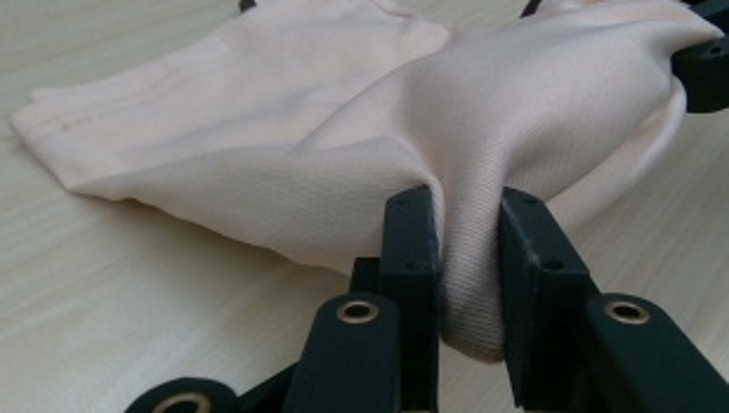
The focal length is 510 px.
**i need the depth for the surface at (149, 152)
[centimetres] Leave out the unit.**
22.2

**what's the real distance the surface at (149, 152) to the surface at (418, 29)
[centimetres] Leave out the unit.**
14.9

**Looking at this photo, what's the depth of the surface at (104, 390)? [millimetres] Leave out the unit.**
162

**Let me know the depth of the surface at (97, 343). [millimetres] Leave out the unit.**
172

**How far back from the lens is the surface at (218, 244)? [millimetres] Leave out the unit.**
199

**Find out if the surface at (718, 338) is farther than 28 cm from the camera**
No

